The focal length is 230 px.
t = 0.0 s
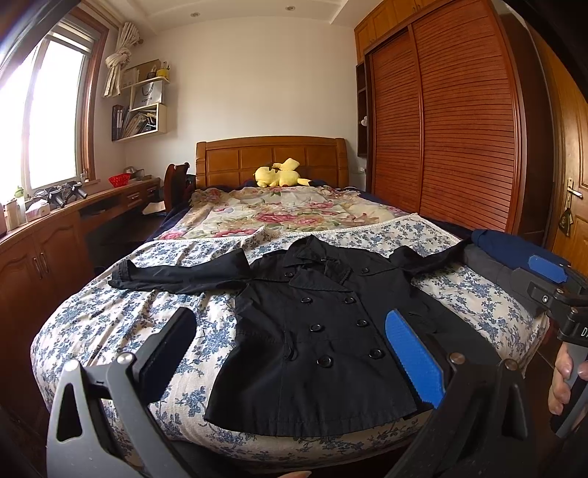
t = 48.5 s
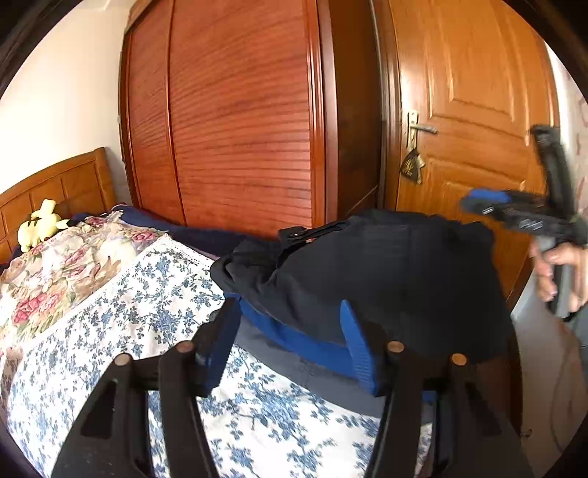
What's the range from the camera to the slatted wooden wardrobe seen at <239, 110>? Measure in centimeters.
55.3 centimeters.
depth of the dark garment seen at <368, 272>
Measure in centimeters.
22.3 centimeters.
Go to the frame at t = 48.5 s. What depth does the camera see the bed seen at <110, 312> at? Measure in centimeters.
43.0 centimeters.
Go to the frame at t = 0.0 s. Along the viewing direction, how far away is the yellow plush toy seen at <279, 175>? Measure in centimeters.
188.1 centimeters.
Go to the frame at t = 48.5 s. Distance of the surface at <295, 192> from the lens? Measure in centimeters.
57.5 centimeters.
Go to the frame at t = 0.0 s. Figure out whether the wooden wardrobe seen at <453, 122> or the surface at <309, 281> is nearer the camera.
The surface at <309, 281>.
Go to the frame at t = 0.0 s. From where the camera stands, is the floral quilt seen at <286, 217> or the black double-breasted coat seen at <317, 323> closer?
The black double-breasted coat.
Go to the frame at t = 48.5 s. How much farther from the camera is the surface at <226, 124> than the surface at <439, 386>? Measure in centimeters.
54.1 centimeters.
